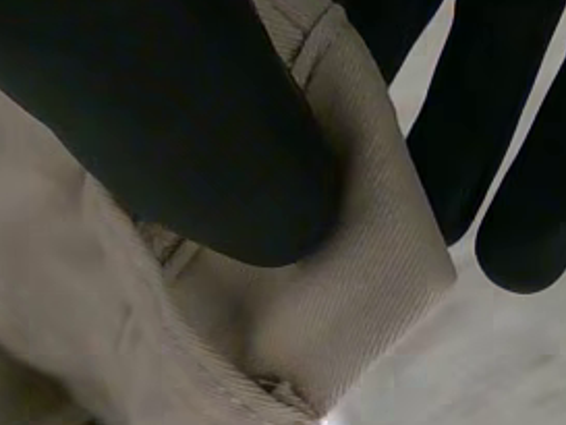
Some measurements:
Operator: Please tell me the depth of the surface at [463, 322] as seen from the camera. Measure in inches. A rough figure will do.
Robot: 22 inches, roughly.
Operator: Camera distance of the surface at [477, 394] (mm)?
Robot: Around 528 millimeters.
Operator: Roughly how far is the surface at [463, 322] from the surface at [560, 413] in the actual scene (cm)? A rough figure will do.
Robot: About 9 centimeters, straight-line.
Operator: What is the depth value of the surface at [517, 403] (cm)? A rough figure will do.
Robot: About 51 centimeters.
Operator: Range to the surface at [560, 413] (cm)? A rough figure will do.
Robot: Estimated at 50 centimeters.
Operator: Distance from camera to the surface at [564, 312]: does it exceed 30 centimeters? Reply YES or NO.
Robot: YES
